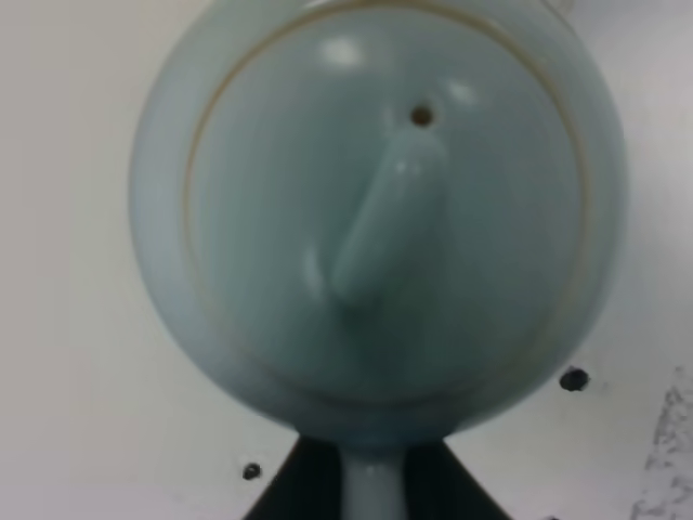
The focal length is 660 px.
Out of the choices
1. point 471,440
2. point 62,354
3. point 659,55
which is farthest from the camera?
point 62,354

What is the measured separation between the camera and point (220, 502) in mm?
344

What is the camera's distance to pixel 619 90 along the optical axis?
229 millimetres

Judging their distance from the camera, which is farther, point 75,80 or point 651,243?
point 75,80

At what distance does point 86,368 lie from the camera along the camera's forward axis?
1.173 feet

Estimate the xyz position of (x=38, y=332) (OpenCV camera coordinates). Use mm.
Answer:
(-169, 41, 365)

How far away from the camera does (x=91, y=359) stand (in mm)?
354

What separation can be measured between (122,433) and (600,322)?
0.252 m

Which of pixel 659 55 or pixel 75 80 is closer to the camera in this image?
pixel 659 55

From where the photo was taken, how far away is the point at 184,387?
33.6 cm

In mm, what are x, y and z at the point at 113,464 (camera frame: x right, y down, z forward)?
(-129, 115, 369)

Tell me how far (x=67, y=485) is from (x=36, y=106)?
218 mm

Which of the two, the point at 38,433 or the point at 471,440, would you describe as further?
the point at 38,433

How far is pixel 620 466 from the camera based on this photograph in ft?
0.892

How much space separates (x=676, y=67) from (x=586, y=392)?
12.7 cm

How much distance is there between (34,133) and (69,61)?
46 mm

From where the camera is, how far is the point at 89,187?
0.320m

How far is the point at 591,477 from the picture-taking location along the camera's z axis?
0.905 feet

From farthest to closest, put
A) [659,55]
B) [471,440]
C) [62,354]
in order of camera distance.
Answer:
[62,354]
[471,440]
[659,55]

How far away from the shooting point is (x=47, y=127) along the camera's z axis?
12.57 inches

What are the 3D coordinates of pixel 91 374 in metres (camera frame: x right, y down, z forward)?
(-0.137, 0.063, 0.357)

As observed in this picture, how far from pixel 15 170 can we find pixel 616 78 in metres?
0.280

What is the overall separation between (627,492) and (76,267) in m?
0.277
